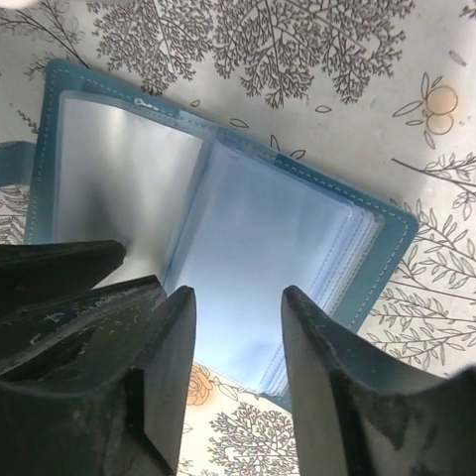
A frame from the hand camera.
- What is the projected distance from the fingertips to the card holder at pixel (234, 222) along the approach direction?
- 3.2 centimetres
